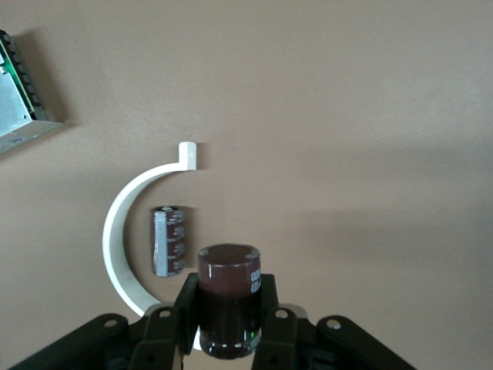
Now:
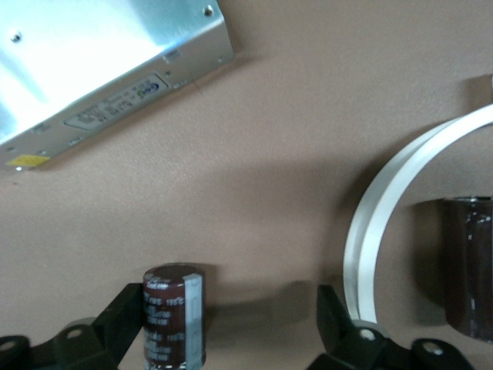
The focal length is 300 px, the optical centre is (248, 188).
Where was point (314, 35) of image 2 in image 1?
[103, 114]
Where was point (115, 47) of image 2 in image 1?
out of view
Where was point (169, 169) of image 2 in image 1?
[35, 178]
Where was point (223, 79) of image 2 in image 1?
[59, 134]
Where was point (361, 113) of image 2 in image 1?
[126, 158]
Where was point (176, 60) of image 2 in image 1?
[20, 132]
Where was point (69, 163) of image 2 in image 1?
out of view
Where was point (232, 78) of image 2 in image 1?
[63, 133]
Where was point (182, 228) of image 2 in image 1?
[42, 208]
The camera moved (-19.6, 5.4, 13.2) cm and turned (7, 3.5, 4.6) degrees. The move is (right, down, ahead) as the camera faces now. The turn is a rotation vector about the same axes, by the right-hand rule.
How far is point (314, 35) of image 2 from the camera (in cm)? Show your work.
In image 1: (103, 114)
Lens distortion: small
Without the rotation = (103, 114) rotated by (-7, -3.5, -4.6) degrees = (79, 163)
Shift in x = 79 − 314 = -235 px
Pixels from centre = 79 − 248 = -169 px
Depth = (focal length × move right − pixels from centre × move ahead) ÷ shift = (300 × (-19.6) − (-169) × 13.2) ÷ (-235) = (-5880 − (-2230.8)) ÷ (-235) = -3649.2 ÷ (-235) = 15.5 cm
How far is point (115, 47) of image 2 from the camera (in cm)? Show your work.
In image 1: out of view, so can't triangulate
Depth ≈ 12.0 cm
